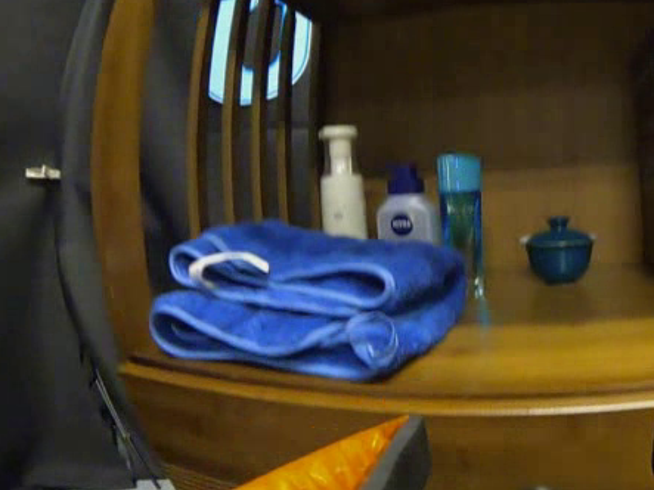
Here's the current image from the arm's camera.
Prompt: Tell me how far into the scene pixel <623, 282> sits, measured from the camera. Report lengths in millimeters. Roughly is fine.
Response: Approximately 375 millimetres.

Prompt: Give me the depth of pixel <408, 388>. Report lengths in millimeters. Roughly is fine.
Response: Its depth is about 230 millimetres.

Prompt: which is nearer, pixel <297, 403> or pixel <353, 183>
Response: Pixel <297, 403> is closer.

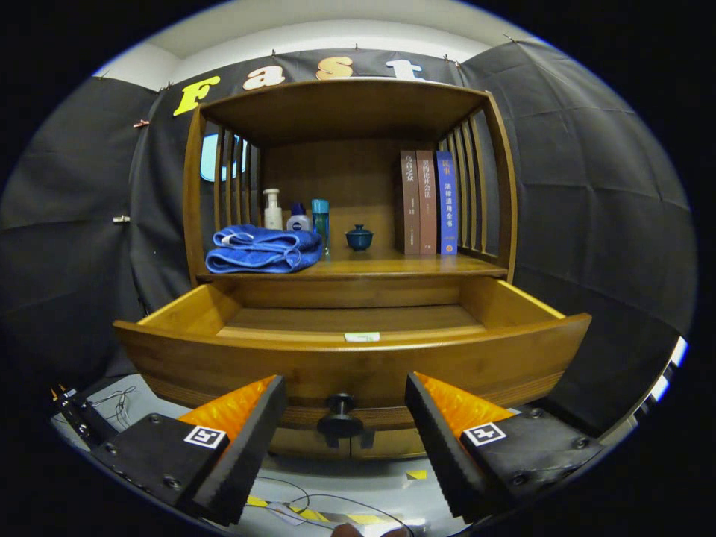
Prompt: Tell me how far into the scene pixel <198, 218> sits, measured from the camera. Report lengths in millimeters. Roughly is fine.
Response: Approximately 356 millimetres.

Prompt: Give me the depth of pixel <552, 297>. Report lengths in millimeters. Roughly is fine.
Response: Its depth is about 698 millimetres.

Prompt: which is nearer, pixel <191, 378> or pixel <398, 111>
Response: Pixel <191, 378> is closer.

